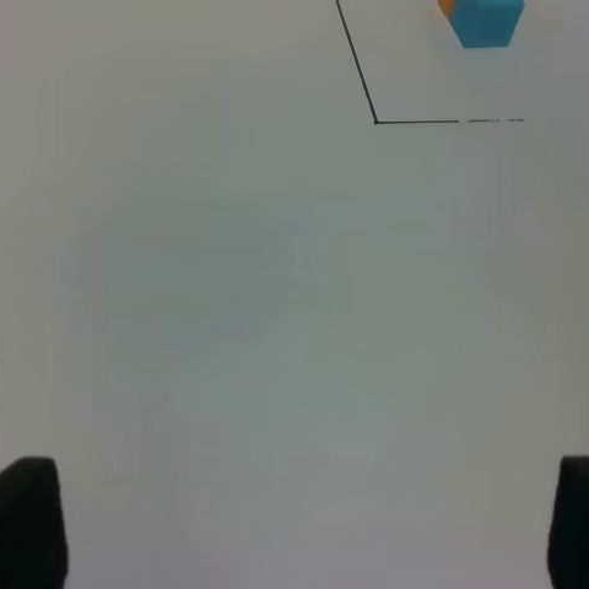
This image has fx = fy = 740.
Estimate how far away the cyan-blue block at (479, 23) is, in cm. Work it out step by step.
True span ≈ 4.9 cm
Opposite edges: (450, 23), (515, 23)
Apparent span = 515 - 450 = 65 px
Depth = focal length * true span / apparent span = 740 * 4.9 / 65 = 55.8 cm
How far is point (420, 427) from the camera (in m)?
0.372
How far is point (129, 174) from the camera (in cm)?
44.8
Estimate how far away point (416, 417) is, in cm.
37.5
